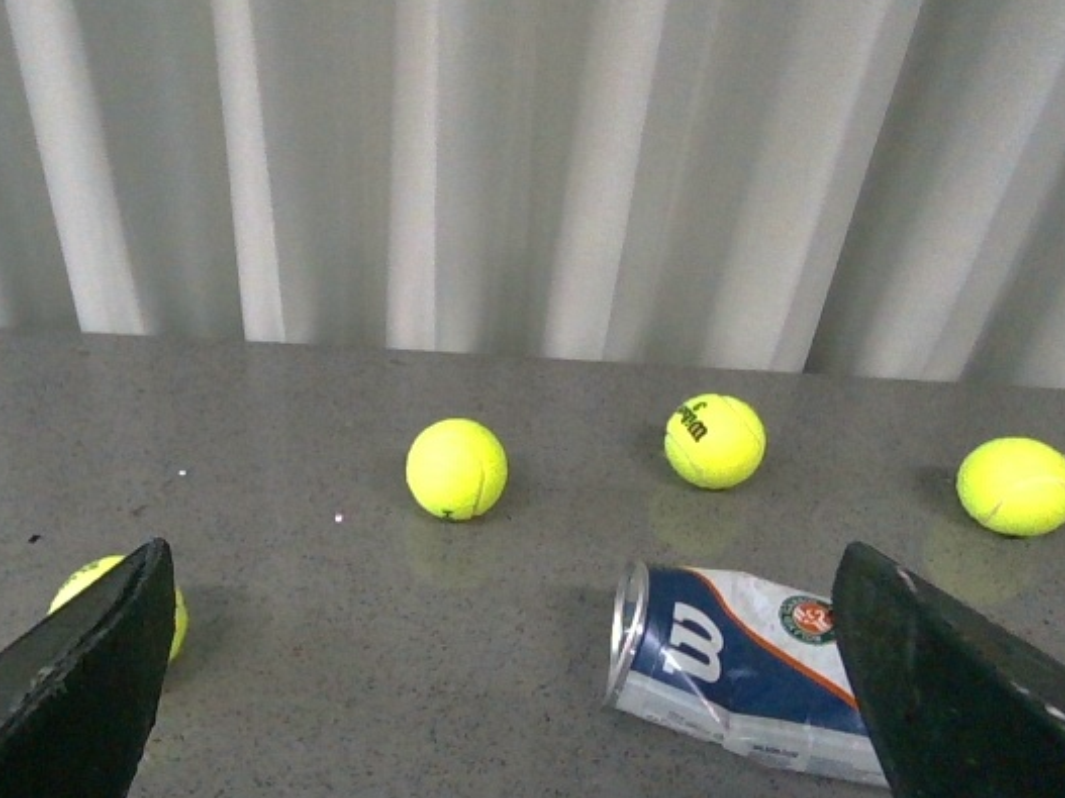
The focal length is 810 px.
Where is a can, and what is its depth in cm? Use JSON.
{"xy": [722, 655], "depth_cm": 38.3}
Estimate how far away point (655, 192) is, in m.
0.672
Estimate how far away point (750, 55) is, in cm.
62.7
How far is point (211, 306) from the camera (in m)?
0.766
